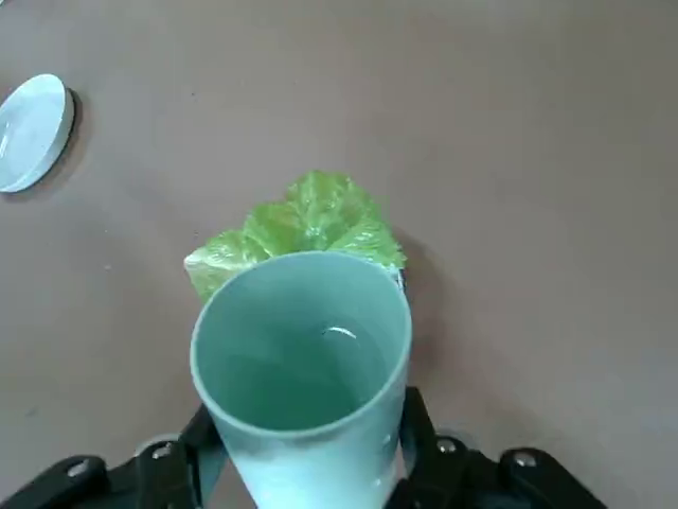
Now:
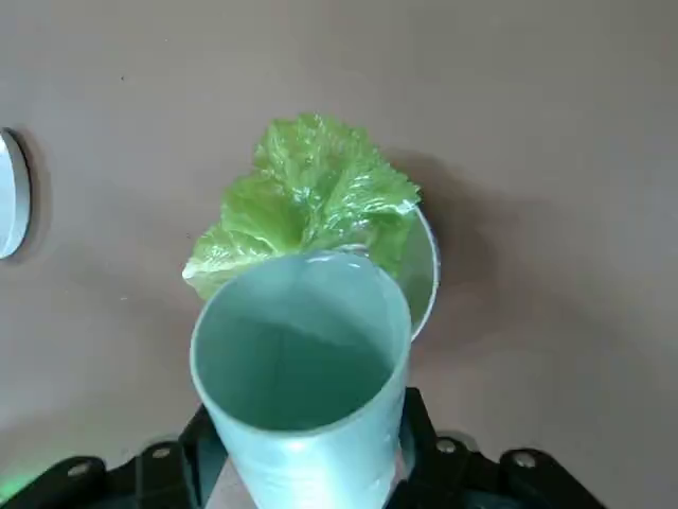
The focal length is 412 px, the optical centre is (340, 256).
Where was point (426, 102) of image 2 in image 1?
[431, 201]
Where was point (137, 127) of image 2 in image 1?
[189, 132]
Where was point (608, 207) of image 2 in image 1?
[539, 326]
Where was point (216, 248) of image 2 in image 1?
[225, 247]
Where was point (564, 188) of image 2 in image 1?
[511, 300]
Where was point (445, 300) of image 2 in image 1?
hidden
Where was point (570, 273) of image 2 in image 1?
[497, 368]
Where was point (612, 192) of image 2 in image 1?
[545, 316]
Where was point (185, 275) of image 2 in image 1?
[188, 261]
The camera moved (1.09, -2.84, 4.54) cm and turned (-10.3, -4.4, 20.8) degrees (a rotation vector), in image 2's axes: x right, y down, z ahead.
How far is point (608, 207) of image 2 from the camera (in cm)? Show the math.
In image 1: (539, 326)
Lens distortion: small
With the camera's turn undone = (539, 326) rotated by (10.3, 4.4, -20.8) degrees = (578, 170)
Shift in y = 170 - 207 = -37 px
Pixels from centre = 170 - 256 = -86 px
Depth = (focal length * move down - pixels from centre * move ahead) / shift = (412 * (-2.84) - (-86) * 4.54) / (-37) = (-1170.08 - (-390.44)) / (-37) = -779.64 / (-37) = 21.1 cm
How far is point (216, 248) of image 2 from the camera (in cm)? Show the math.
In image 1: (225, 247)
Lens distortion: small
With the camera's turn undone = (225, 247) rotated by (10.3, 4.4, -20.8) degrees = (248, 210)
Shift in y = 210 - 248 = -38 px
Pixels from centre = 210 - 256 = -46 px
Depth = (focal length * move down - pixels from centre * move ahead) / shift = (412 * (-2.84) - (-46) * 4.54) / (-38) = (-1170.08 - (-208.84)) / (-38) = -961.24 / (-38) = 25.3 cm
